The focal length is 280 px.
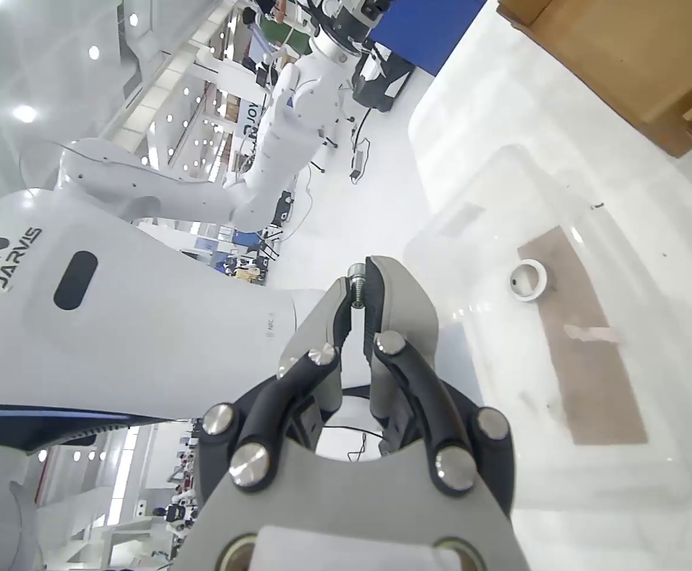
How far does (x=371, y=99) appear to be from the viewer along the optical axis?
6.821 ft

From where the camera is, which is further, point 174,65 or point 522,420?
point 174,65

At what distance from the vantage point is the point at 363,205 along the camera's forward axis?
2279mm

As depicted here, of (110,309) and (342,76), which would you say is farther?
(342,76)

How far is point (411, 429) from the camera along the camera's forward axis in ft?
0.25

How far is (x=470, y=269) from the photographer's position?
15.79 inches

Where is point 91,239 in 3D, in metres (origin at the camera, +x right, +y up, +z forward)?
(-0.288, 0.052, 0.303)

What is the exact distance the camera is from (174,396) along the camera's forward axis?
330 mm

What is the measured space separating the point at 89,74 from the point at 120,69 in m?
0.70

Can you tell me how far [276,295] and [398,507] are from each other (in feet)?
1.44

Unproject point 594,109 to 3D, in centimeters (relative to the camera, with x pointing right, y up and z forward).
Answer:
(27.5, 19.3, 27.9)

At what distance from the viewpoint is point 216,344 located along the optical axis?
0.37 m

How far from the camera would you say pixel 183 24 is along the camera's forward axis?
4.88 meters

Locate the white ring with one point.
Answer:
[528,280]

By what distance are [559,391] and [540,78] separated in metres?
0.39

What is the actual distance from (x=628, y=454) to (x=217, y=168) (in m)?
6.41

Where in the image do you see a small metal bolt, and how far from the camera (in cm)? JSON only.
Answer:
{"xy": [356, 280], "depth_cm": 12.7}

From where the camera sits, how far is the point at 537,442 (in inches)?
11.10

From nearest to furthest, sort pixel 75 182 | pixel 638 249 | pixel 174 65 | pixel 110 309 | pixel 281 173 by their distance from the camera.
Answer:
pixel 638 249
pixel 110 309
pixel 75 182
pixel 281 173
pixel 174 65
